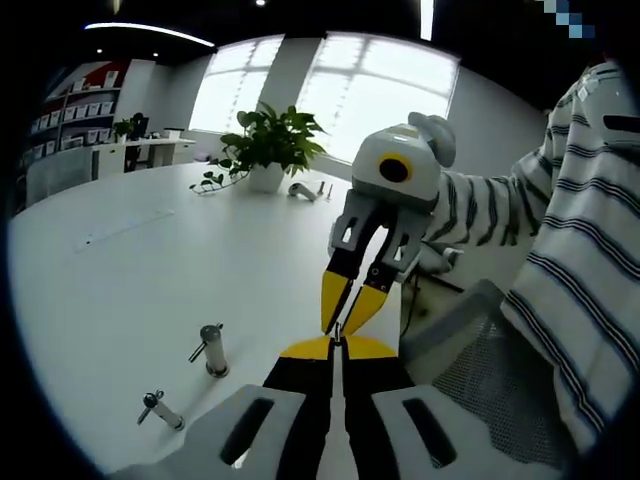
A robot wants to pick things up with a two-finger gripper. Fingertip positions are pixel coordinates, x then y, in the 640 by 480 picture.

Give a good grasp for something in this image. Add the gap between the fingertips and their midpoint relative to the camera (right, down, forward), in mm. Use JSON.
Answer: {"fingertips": [[175, 356], [247, 351]], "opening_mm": 75, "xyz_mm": [-116, 104, 153]}

